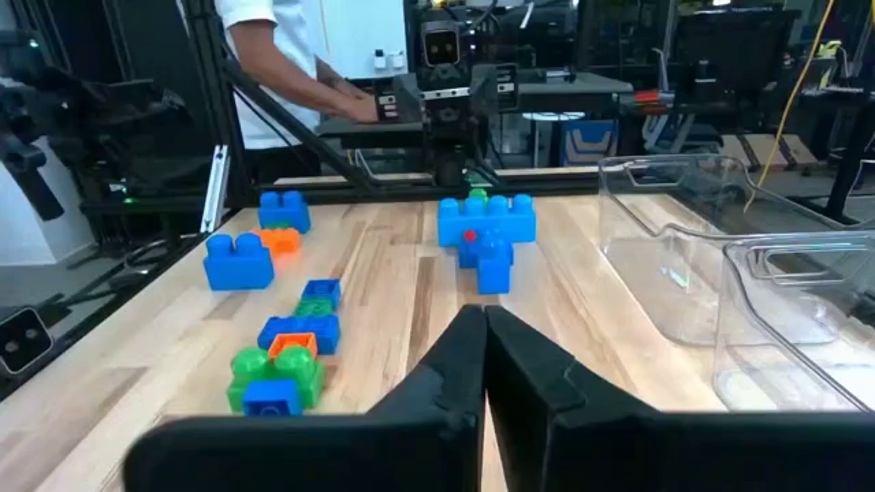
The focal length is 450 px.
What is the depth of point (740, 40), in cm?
204.6
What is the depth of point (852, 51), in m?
2.702
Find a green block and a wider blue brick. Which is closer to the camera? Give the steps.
Green block: pixel (293, 364), depth ≈ 32.6 cm
Wider blue brick: pixel (283, 209), depth ≈ 63.3 cm
Depths: 32.6 < 63.3
Closer: green block
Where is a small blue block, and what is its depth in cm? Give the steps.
Position in the image: (238, 267)
Opposite edges: (204, 264), (269, 260)
Apparent size = √((269 − 204)² + (264 − 260)²) = 65 px
Physical size ≈ 7.1 cm
Distance = focal length × physical size / apparent size = 450 × 7.1 / 65 = 49.2 cm
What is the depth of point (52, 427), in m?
0.321
